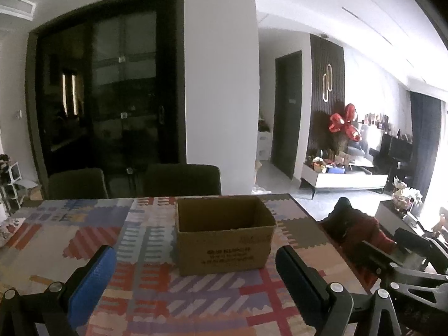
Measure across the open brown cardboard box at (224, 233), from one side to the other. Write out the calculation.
True size ≈ 20.9 cm
Edges: (224, 196), (226, 272)
Size in pixels = √((226 − 224)² + (272 − 196)²) = 76 px
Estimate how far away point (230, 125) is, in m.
1.492
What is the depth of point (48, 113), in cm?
143.9
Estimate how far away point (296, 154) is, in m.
2.787
